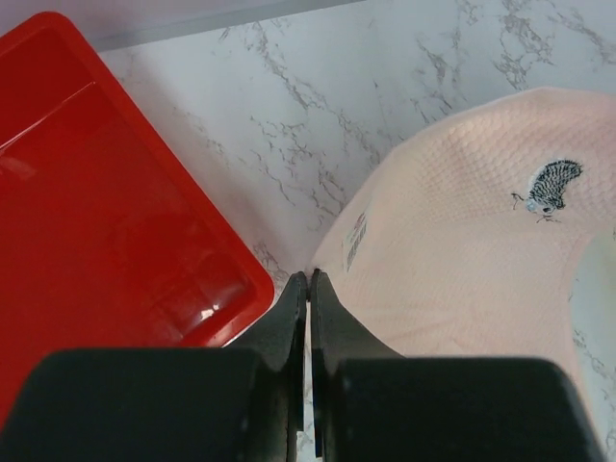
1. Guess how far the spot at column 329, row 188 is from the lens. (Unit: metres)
0.372 metres.
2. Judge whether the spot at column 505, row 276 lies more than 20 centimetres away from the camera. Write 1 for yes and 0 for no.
1
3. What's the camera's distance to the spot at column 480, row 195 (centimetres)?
20.7 centimetres.
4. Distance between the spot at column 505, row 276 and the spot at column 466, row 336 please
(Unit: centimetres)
6.5 centimetres.
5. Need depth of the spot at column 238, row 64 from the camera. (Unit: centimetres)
37.7 centimetres.
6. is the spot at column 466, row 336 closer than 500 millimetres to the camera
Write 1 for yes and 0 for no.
1
